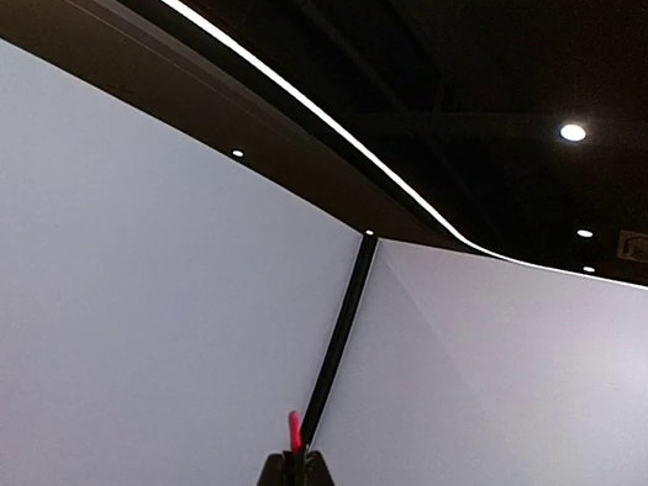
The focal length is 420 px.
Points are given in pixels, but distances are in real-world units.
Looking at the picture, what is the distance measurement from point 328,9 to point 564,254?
360.0 centimetres

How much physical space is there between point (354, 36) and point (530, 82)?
1.233 meters

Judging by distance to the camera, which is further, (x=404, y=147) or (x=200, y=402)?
(x=404, y=147)

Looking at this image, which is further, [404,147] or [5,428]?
[404,147]

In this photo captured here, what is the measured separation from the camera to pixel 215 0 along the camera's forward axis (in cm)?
228.1

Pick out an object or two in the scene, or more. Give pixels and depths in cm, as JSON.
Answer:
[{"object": "white walls", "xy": [87, 318], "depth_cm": 58.1}]

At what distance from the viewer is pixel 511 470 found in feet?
2.406

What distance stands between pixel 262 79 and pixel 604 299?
2923 mm

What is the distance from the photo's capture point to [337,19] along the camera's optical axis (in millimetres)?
2639

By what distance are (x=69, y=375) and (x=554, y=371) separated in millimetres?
895

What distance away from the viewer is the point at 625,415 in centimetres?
63.3

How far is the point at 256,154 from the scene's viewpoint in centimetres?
342.3

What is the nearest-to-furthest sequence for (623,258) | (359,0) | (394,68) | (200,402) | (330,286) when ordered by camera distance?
1. (200,402)
2. (330,286)
3. (359,0)
4. (394,68)
5. (623,258)

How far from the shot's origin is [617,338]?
68.9 centimetres

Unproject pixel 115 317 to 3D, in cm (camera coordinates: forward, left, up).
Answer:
(62.0, 33.5, -12.1)

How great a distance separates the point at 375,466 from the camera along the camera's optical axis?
36.12 inches

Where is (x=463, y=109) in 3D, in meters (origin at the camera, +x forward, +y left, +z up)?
(2.947, -1.050, 0.989)

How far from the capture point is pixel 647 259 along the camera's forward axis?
335.6cm
